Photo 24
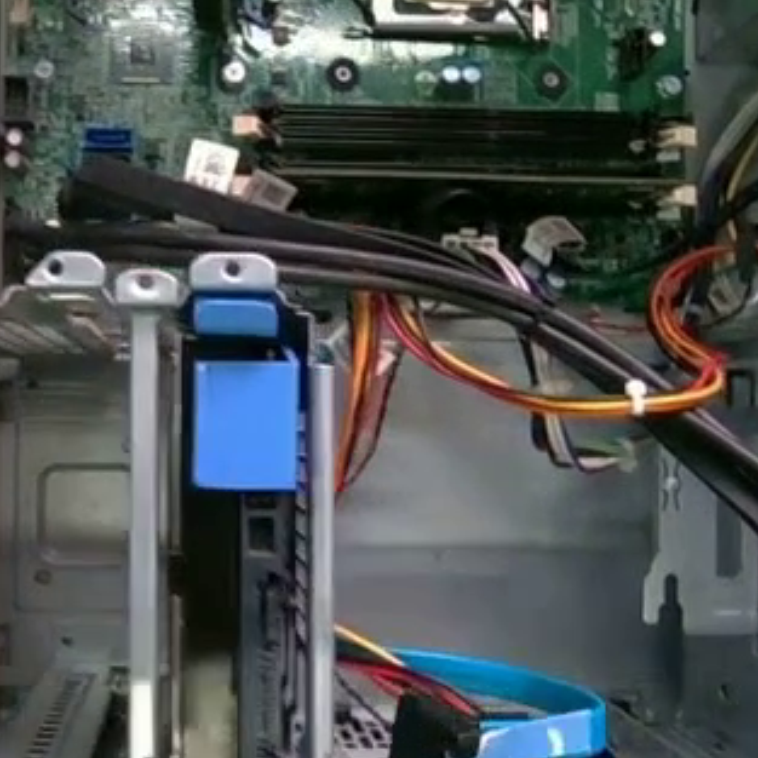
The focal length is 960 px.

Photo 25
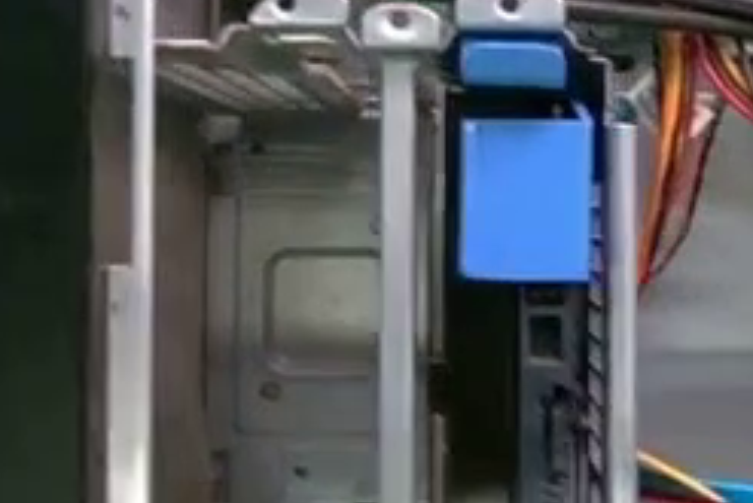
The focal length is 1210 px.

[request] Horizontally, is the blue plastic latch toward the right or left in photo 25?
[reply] Right.
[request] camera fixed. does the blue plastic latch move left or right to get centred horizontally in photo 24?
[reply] Right.
